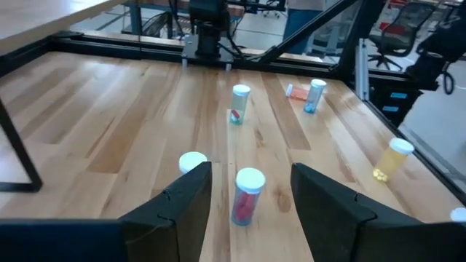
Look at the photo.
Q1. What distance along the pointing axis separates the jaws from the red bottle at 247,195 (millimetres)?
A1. Estimated 86 mm.

